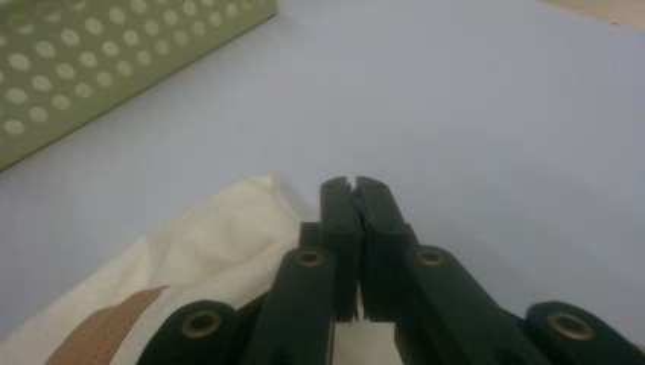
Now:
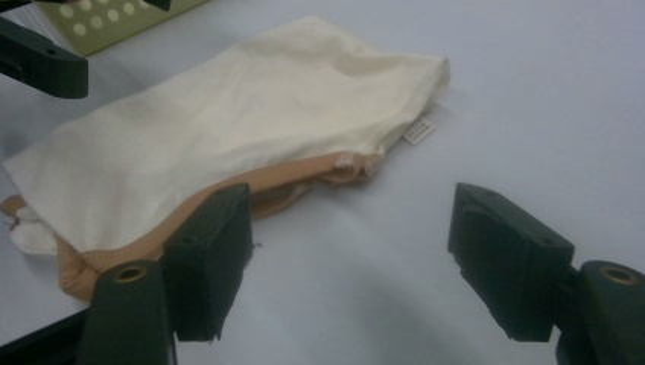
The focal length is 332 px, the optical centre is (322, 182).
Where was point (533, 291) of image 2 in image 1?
on the gripper
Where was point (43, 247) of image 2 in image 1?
out of view
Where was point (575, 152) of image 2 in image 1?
out of view
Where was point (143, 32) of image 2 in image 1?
[44, 150]
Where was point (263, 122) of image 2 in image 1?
out of view
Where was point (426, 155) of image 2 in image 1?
out of view
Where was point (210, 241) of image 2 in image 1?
on the gripper
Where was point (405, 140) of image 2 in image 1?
out of view
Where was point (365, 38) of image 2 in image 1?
hidden
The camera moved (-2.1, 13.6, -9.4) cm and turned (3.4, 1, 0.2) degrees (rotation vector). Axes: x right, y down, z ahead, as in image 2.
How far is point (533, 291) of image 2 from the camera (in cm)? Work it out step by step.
Same point in image 1: it moves with the camera, so can't triangulate
Depth ≈ 6.8 cm
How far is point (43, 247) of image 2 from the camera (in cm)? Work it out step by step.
Same point in image 1: out of view, so can't triangulate
Depth ≈ 15.5 cm
